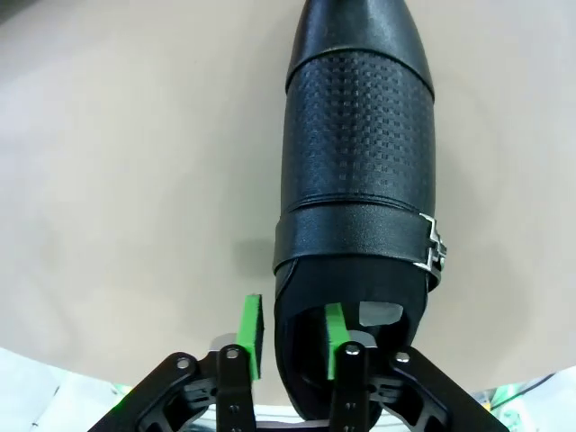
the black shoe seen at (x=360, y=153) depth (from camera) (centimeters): 13.4
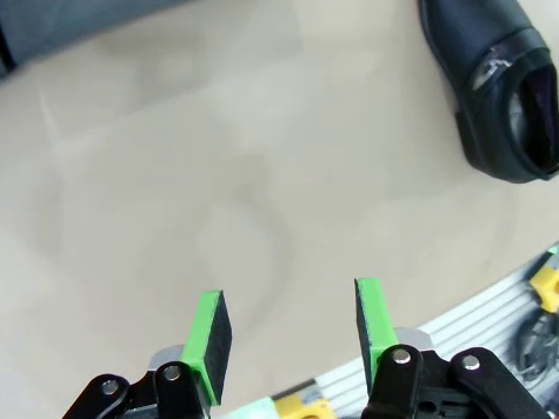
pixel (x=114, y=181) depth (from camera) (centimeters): 33.7
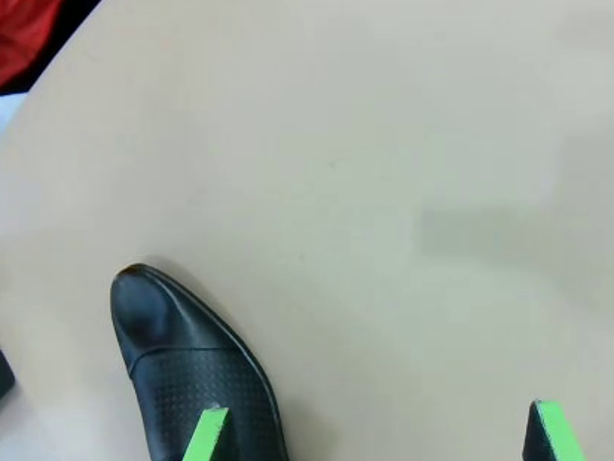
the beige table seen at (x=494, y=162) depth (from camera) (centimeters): 28.9
